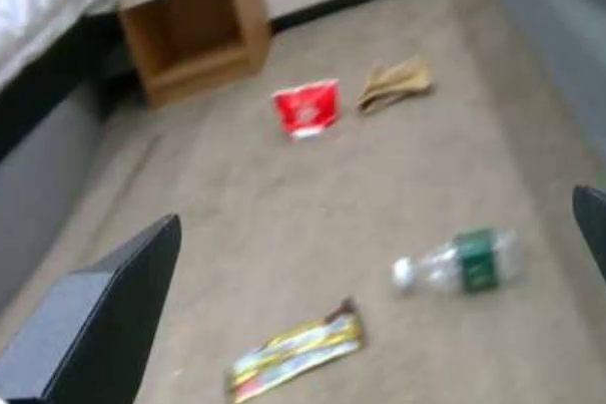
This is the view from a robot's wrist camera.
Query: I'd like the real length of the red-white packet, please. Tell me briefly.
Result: Taking its longest dimension, the red-white packet measures about 5.8 inches.
